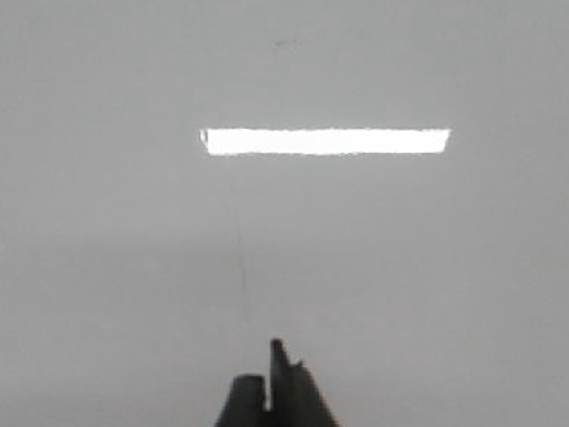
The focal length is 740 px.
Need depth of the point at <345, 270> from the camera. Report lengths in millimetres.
321 millimetres
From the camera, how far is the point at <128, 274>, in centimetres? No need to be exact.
32 centimetres
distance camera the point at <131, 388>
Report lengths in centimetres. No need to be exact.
32 centimetres
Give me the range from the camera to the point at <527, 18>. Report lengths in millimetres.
314 millimetres
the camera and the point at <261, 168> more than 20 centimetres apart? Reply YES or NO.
YES
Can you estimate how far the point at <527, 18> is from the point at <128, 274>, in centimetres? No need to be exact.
20 centimetres
